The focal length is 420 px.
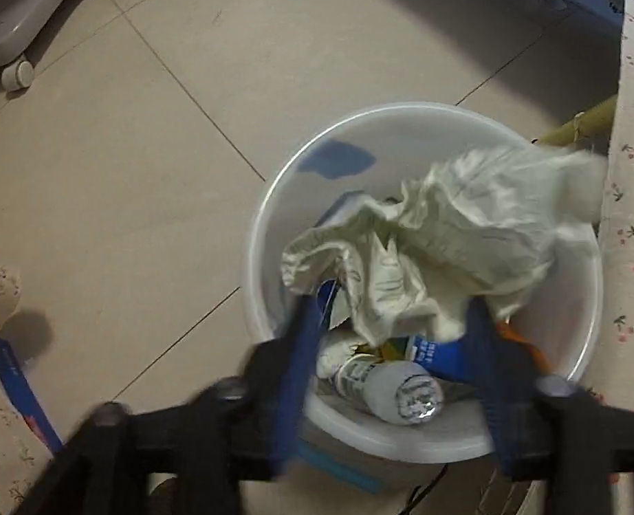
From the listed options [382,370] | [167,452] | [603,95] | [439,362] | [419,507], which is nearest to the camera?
[167,452]

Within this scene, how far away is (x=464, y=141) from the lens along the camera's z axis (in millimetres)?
227

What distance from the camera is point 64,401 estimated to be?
1.535ft

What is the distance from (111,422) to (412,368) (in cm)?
16.0

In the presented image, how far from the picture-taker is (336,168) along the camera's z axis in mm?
242

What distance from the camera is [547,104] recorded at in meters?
0.568

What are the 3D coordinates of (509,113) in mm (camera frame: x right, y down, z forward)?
(287, -216, 565)

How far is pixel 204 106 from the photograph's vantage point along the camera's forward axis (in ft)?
1.914

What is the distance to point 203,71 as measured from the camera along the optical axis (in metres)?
0.604

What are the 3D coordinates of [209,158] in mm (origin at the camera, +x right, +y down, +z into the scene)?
(-150, -131, 558)

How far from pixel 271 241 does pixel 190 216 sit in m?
0.360

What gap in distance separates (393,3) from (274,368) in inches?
28.81

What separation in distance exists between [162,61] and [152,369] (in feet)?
1.551

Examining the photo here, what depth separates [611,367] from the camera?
0.551 ft

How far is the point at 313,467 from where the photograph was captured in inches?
17.52

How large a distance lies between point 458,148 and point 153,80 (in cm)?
55.3

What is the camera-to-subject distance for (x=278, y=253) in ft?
0.720

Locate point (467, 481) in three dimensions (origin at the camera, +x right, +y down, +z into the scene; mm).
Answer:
(164, 274, 432)

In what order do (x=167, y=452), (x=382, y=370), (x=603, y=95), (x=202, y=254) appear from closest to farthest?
(x=167, y=452)
(x=382, y=370)
(x=202, y=254)
(x=603, y=95)

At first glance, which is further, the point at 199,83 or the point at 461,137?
the point at 199,83

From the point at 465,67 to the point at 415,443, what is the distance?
1.969 ft

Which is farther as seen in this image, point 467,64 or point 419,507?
point 467,64

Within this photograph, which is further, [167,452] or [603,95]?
[603,95]
